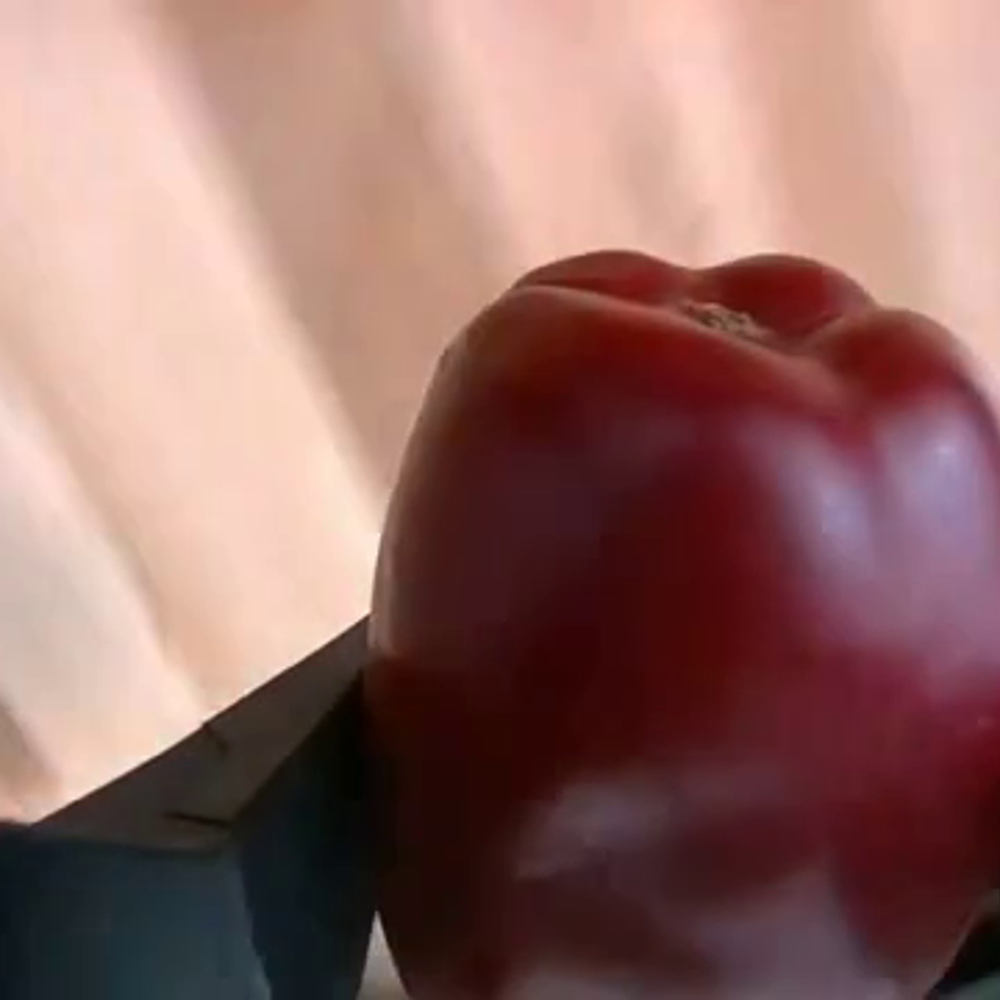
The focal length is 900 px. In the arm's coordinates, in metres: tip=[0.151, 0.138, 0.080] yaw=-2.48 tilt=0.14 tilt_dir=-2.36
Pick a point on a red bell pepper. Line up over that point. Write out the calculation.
Red bell pepper: pixel (706, 676)
Going straight down, the gripper lands at: (702, 658)
Error right in the image ≈ -0.009 m
Error up in the image ≈ 0.020 m
Image right, in the arm's axes = (cos(yaw), sin(yaw)) = (cos(-2.48), sin(-2.48)) = (-0.789, -0.614)
Image up, in the arm's axes = (-sin(yaw), cos(yaw)) = (0.614, -0.789)
Move = error right × image right + error up × image up = -0.009 × (-0.789, -0.614) + 0.020 × (0.614, -0.789) = (0.019, -0.010) m
Target = tip + move = (0.151, 0.138) + (0.019, -0.010) = (0.170, 0.128) m
Distance to move = √(0.019² + (-0.010)²) = 0.021 m
Already lined up (within 0.02 m)? 0.021 ≥ 0.02, so no
